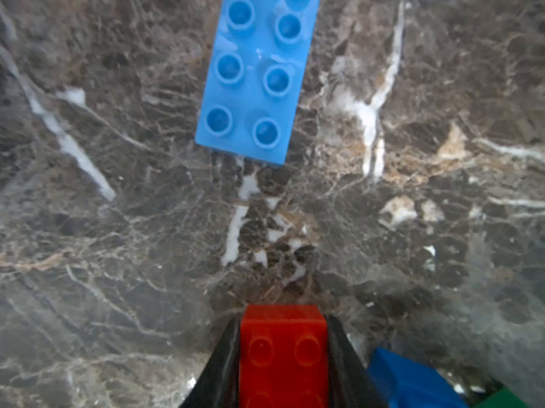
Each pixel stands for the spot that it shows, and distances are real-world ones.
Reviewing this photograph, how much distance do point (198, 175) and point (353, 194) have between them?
0.222 ft

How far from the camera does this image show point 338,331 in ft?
0.271

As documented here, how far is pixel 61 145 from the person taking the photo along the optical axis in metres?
0.097

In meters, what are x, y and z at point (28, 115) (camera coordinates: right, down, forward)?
(-0.100, -0.034, 0.096)

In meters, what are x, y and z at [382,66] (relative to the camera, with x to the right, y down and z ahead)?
(0.047, -0.055, 0.095)

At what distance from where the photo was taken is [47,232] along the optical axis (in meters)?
0.100

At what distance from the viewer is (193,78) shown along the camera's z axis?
0.095 metres

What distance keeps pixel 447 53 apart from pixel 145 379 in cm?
18.8

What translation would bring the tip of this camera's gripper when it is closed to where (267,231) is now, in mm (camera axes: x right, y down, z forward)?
(-4, -37, 4)

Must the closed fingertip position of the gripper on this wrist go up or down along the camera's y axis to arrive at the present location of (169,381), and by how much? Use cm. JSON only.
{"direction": "down", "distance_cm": 2.7}

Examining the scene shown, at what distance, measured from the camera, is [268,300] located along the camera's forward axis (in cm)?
10.3

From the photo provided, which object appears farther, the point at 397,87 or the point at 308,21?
the point at 397,87

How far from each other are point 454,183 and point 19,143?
0.612ft

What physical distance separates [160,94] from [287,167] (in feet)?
0.196

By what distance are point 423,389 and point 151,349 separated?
0.368 ft

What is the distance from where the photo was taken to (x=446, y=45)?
0.095 meters

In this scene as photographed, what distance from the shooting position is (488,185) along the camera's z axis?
0.100m

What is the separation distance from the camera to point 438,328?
105mm

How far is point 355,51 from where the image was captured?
0.095m

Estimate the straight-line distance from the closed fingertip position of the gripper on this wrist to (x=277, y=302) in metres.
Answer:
0.010

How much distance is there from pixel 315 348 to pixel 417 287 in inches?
2.28

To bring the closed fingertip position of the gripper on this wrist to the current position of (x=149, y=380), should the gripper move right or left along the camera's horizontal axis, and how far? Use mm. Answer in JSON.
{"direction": "left", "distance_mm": 57}

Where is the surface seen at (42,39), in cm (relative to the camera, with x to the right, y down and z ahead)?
(-9.3, -6.3, 9.3)

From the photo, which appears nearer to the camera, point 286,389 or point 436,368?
point 286,389
